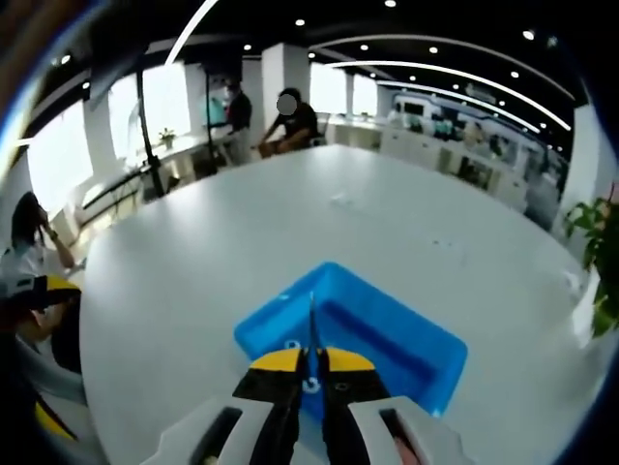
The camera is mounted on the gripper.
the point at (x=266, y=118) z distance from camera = 3411 mm
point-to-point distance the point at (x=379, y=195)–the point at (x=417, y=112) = 4868 mm
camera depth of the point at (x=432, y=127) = 3573 mm
